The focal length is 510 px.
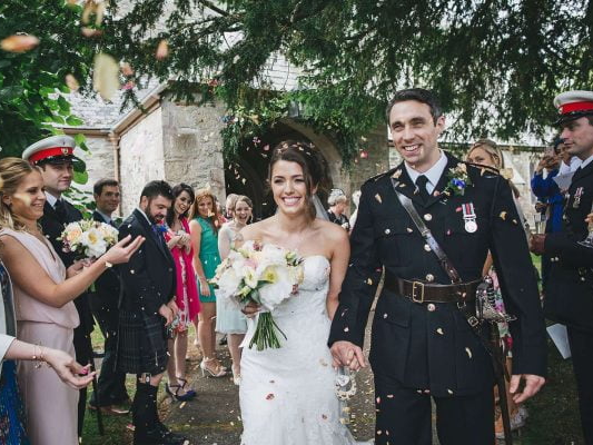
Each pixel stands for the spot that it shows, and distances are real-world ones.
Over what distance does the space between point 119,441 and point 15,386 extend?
7.44 ft

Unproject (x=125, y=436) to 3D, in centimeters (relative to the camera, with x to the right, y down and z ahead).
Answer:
(-157, 196, 463)

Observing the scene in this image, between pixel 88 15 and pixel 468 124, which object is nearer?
pixel 88 15

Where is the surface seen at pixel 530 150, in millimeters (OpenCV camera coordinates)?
(3715, -1141, 7994)

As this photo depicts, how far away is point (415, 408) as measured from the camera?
8.57ft

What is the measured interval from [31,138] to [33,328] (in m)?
1.56

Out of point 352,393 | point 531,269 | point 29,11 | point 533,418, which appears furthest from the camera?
point 533,418

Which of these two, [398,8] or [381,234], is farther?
[398,8]

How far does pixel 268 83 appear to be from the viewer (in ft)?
17.7

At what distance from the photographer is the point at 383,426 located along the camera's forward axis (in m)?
2.65

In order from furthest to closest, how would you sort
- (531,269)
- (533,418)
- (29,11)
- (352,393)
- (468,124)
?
(468,124), (533,418), (29,11), (352,393), (531,269)

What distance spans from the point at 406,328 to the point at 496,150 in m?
2.62

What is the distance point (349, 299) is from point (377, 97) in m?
4.32

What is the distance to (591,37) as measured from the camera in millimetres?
5099

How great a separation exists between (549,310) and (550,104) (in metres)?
4.18

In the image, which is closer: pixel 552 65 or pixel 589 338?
pixel 589 338

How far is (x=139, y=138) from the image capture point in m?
14.2

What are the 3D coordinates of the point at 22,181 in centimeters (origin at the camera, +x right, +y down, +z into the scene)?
(-161, -24, 298)

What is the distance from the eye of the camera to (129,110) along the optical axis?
13859 mm

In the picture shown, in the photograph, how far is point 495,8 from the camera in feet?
19.2

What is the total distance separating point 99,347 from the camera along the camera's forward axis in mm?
7828

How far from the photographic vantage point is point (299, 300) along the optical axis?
3.34 metres

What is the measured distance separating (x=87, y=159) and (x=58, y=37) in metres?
12.7
